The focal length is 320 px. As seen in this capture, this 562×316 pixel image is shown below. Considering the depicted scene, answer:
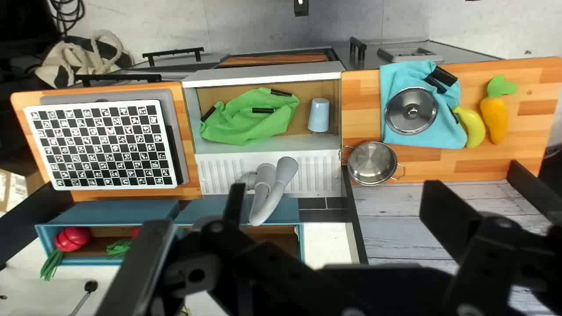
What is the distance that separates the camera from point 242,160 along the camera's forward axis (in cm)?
72.7

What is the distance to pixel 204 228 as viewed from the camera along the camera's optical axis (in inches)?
4.36

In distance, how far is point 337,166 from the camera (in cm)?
71.0

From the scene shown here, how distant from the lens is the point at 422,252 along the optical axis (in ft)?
1.695

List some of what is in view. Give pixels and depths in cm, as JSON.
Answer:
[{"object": "pale blue cup", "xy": [318, 115], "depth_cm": 72.1}, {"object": "tapered toy", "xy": [494, 119], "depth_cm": 60.0}, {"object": "light blue towel", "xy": [444, 127], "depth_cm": 63.5}, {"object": "lid", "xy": [412, 110], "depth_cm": 62.8}, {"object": "banana", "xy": [472, 127], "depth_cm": 61.6}, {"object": "lime-green cloth", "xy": [250, 116], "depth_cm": 74.4}]

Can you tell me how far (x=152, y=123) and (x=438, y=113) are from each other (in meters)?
0.578

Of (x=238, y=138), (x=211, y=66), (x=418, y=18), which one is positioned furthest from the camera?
(x=418, y=18)

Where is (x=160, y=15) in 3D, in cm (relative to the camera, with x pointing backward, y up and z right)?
(-115.8, 51.5, -43.4)

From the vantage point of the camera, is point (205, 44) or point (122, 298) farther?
point (205, 44)

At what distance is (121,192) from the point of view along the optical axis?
80.0 cm

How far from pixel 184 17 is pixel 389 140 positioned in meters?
0.881

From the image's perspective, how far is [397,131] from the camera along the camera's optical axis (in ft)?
2.128

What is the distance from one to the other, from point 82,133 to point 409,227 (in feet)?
2.301

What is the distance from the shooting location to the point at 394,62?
0.674 m

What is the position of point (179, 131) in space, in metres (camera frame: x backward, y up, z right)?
(-0.725, 0.062, -0.229)

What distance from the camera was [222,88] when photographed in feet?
2.446

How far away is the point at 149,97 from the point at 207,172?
0.675 feet

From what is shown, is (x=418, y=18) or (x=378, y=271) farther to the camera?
(x=418, y=18)
